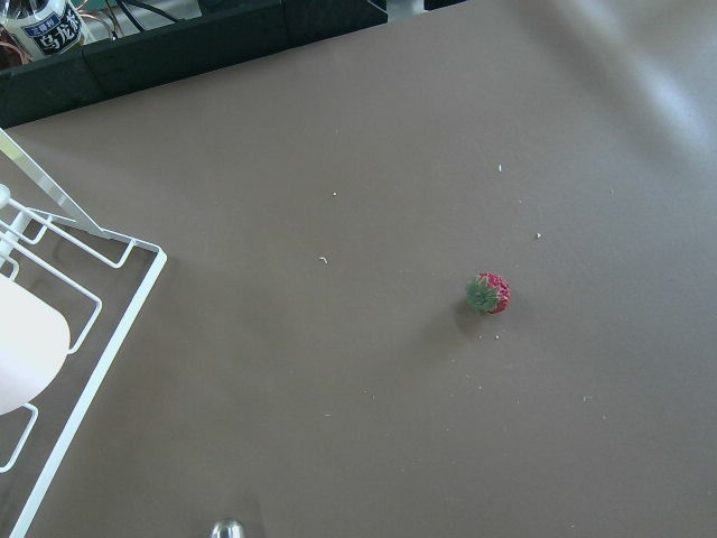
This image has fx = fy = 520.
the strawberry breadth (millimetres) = 31
